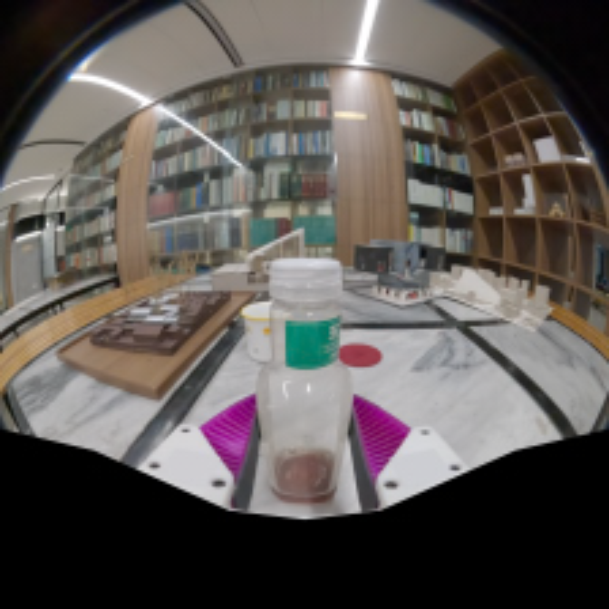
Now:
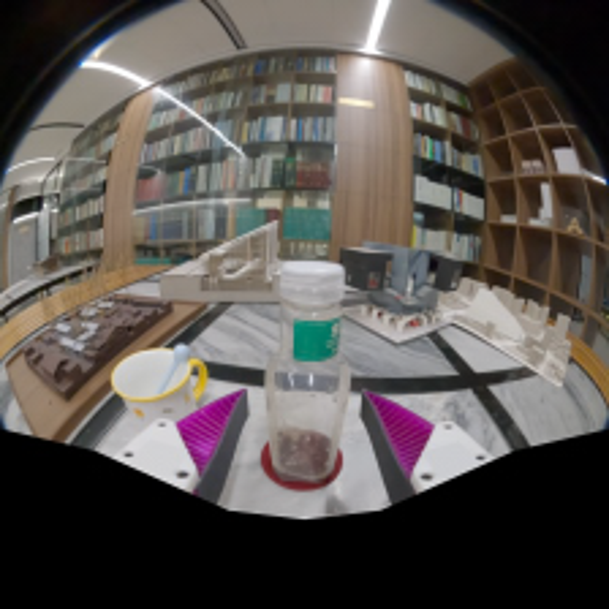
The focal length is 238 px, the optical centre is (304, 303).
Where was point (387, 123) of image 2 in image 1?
[379, 133]
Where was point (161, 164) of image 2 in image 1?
[172, 180]
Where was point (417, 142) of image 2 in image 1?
[407, 148]
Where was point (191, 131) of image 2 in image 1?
[199, 148]
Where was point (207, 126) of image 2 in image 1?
[215, 143]
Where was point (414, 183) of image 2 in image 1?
[407, 186]
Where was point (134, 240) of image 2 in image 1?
[150, 253]
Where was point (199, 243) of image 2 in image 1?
[215, 253]
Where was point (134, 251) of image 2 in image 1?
[150, 263]
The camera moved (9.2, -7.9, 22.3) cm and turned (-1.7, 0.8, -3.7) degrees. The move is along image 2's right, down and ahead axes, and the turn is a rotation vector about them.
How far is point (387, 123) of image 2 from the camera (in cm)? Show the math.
In image 1: (379, 133)
Lens distortion: too large to triangulate
Depth by eye ≈ 167.7 cm
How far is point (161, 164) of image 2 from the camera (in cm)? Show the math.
In image 1: (172, 180)
Lens distortion: too large to triangulate
Depth by eye ≈ 193.9 cm
